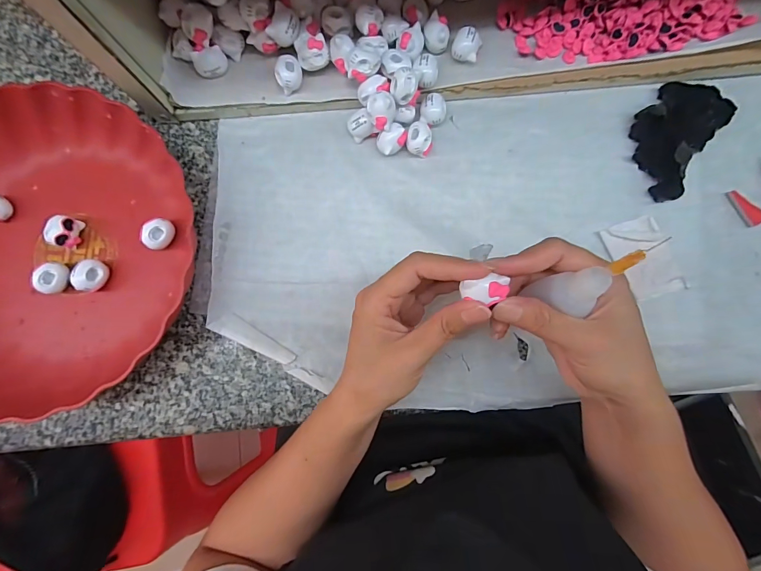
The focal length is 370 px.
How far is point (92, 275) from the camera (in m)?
0.29
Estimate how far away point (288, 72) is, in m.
0.28
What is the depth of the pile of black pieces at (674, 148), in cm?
29.7
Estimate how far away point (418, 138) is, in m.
0.29
